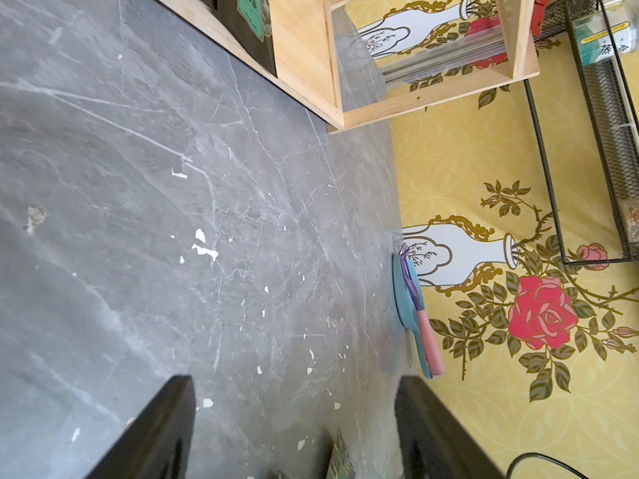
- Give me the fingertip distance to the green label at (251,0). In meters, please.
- Roughly 0.268 meters.
